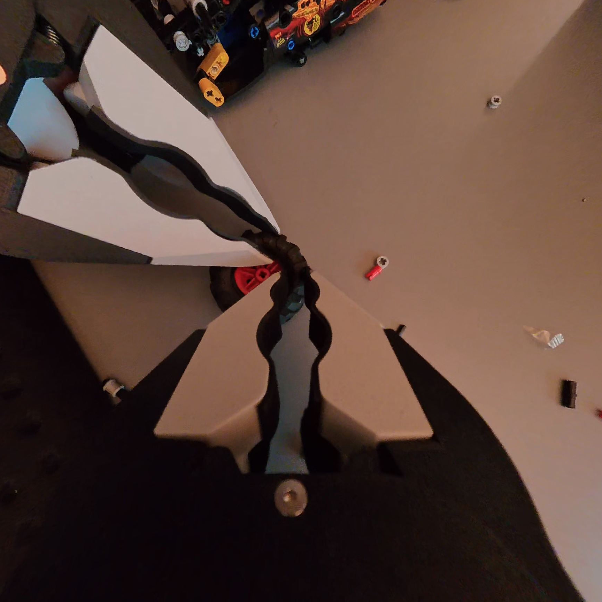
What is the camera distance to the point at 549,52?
21.5 centimetres

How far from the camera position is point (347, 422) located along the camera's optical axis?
0.067m

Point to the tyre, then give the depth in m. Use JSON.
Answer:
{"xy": [280, 247], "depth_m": 0.151}

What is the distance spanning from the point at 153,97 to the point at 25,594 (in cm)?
13.4

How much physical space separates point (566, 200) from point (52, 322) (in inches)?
13.19

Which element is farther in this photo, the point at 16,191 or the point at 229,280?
the point at 229,280

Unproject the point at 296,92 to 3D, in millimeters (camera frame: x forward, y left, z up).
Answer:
(200, 4, 148)

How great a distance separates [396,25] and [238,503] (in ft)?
0.994

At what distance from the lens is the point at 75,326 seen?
16.6cm

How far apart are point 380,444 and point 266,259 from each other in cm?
11.0

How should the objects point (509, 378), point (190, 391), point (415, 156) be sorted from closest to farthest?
point (190, 391)
point (509, 378)
point (415, 156)

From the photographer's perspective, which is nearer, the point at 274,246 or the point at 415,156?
the point at 274,246

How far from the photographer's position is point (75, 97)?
0.328ft

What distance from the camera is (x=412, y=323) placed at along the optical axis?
0.580 ft

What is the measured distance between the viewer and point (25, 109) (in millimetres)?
92

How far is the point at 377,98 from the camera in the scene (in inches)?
7.97

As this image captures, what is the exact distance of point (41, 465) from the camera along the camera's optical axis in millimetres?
135

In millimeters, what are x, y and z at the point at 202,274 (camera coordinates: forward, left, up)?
(175, 63, 17)
